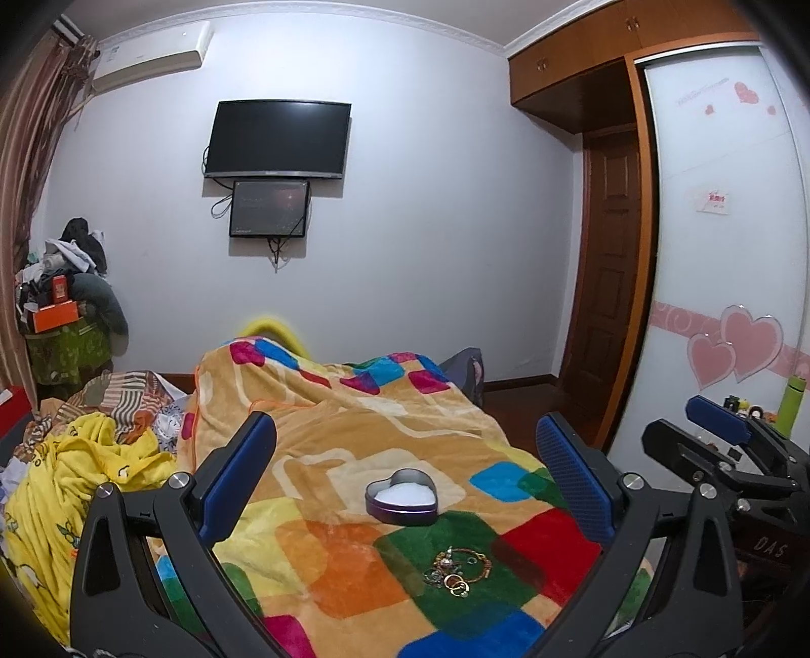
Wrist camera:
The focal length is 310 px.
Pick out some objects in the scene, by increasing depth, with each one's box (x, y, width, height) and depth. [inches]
colorful patterned blanket: [178, 338, 421, 320], 8.9 in
black flat-screen television: [205, 100, 146, 78], 47.4 in
small black monitor: [229, 179, 80, 59], 52.1 in
brown wooden door: [561, 131, 80, 286], 69.6 in

